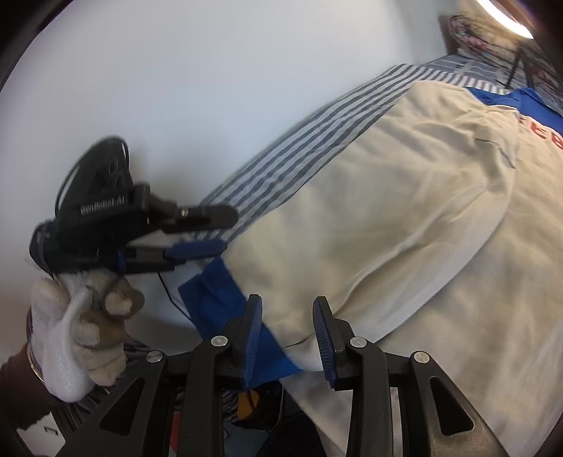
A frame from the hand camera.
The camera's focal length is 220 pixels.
depth from camera for point column 278, row 199
A) 25.1 cm
B) 39.3 cm
Answer: A)
If you measured straight from point column 187, row 171 to point column 278, row 199 with a ruler, what would you get?
A) 32.9 cm
B) 8.8 cm
C) 17.0 cm
D) 63.6 cm
Answer: C)
Give me the depth of point column 190, row 115.
A) 26.3 cm
B) 47.8 cm
Answer: A)
Report the depth value at point column 335, row 227.
A) 18.8 cm
B) 8.6 cm
C) 5.8 cm
D) 12.7 cm
Answer: A)
Camera-to-point column 187, row 171 range?
A) 30.8 cm
B) 20.4 cm
C) 9.0 cm
D) 13.5 cm
Answer: A)
Which of these two is further from the camera: point column 446, row 297, point column 279, row 73?
A) point column 446, row 297
B) point column 279, row 73
Answer: B)
Where along the depth axis is point column 241, row 384, counting from the camera?
A) 1.5 cm
B) 3.1 cm
C) 0.7 cm
D) 6.4 cm
Answer: D)
Not the pixel distance, the real one: how far is point column 241, row 384 from point column 335, row 227?
A) 15.2 cm
B) 8.9 cm
C) 26.2 cm
Answer: A)
